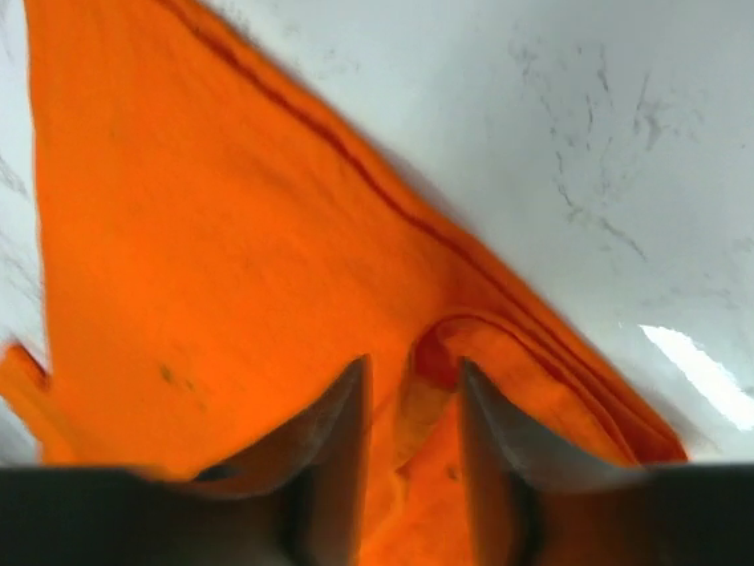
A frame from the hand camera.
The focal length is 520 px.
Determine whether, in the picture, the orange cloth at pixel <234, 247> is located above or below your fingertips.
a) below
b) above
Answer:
b
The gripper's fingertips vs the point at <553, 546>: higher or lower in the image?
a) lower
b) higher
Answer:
b
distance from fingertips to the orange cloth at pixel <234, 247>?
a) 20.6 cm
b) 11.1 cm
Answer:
b
